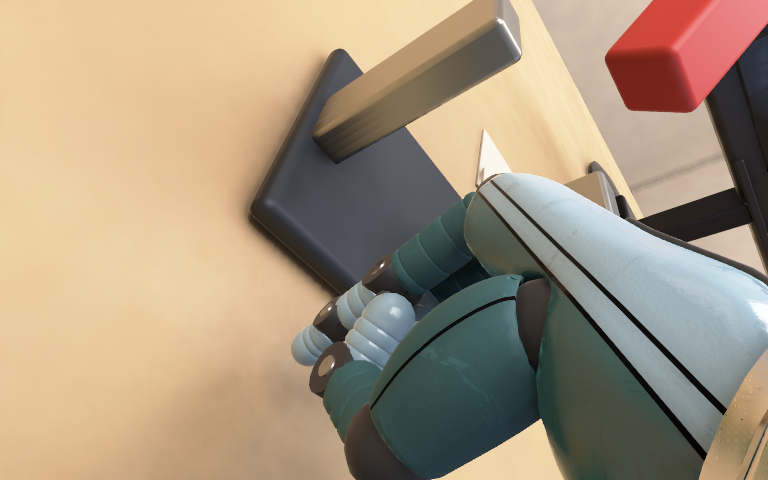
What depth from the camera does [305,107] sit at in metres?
0.218

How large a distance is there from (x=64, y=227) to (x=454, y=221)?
10.1cm

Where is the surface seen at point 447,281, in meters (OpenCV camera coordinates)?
(0.019, 0.012, 0.144)

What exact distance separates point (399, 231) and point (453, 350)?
0.160 meters

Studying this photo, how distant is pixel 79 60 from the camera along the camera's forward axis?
0.147 metres

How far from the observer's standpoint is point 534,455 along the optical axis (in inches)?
11.93

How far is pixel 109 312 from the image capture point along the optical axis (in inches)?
5.06

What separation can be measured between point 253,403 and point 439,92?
126 mm

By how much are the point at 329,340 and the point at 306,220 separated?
5.7 cm

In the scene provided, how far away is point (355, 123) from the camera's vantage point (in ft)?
0.646

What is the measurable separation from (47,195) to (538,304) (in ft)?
0.404

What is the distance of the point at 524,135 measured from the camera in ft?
1.894

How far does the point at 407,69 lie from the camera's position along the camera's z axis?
183 mm

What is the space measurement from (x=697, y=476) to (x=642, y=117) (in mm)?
3194

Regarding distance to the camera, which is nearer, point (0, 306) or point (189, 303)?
point (0, 306)

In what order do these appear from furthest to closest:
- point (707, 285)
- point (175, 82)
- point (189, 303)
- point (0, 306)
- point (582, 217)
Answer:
1. point (175, 82)
2. point (189, 303)
3. point (0, 306)
4. point (582, 217)
5. point (707, 285)

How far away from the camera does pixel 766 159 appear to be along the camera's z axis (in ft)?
2.313

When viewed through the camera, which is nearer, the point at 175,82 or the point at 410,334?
the point at 410,334

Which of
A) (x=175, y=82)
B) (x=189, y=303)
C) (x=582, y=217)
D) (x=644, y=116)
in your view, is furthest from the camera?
(x=644, y=116)

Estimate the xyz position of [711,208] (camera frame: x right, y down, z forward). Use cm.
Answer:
(53.6, -5.2, 80.2)

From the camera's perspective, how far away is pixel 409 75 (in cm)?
18.0

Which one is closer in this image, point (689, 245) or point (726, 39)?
point (689, 245)

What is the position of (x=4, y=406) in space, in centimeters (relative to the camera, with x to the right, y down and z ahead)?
(-8.1, 3.6, 10.5)
